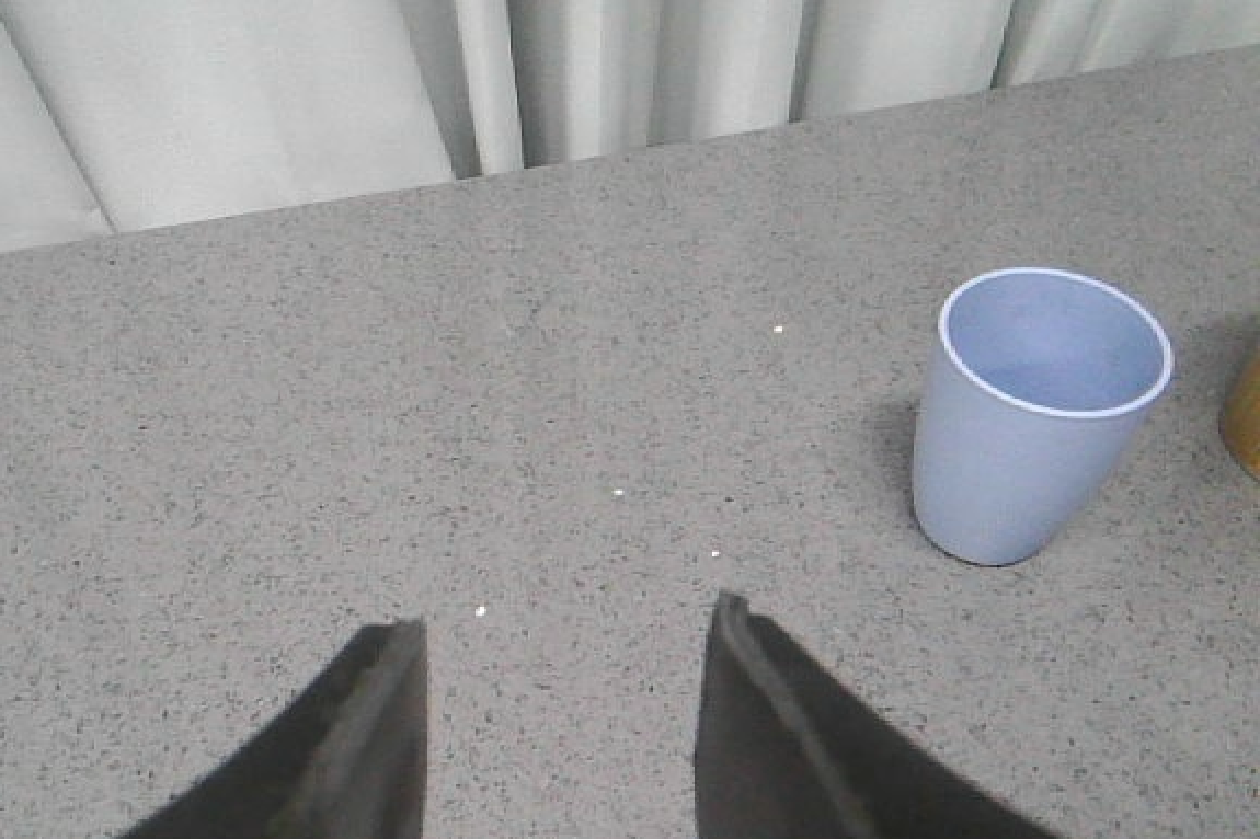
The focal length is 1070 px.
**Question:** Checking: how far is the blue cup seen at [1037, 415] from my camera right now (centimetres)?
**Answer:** 36.1 cm

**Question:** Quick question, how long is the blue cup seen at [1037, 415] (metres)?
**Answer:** 0.118 m

